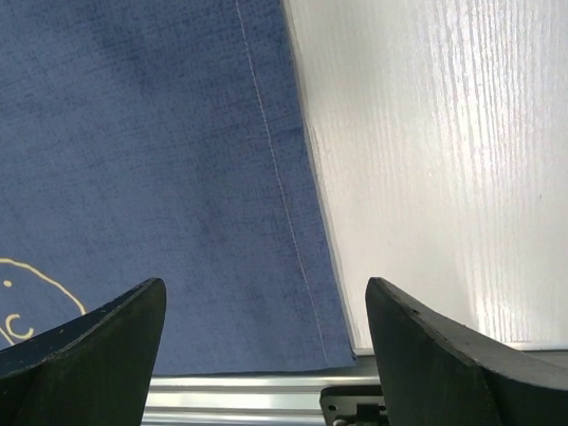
### How far from the metal rail located at (243, 402) is the point at (557, 163)? Use a full sentence.
The 3D distance between the point at (557, 163) and the metal rail located at (243, 402) comes to 307 millimeters.

### Is the metal rail located at (243, 402) nearer than 600 millimeters to the camera or not?
Yes

### depth of the point at (52, 289)
Use a full sentence.
The range from the camera to the point at (52, 289) is 341 millimeters.

### From where this photo was taken, how far away is the point at (218, 304)? Use a full sentence.
The photo places the point at (218, 304) at a depth of 315 millimeters.

